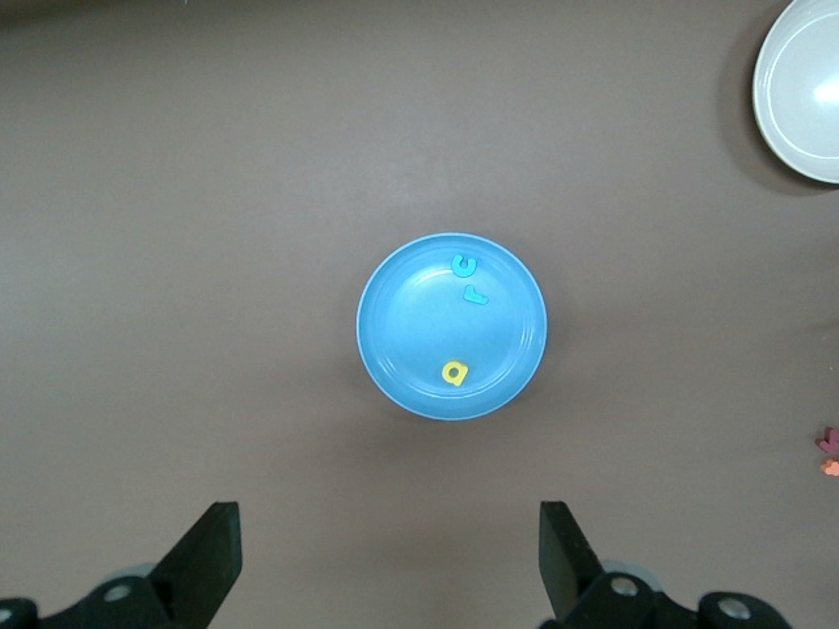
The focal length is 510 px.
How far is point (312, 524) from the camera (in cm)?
58.9
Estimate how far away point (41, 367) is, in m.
0.569
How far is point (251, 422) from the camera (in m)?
0.573
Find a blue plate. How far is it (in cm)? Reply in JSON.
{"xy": [452, 317], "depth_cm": 54.7}
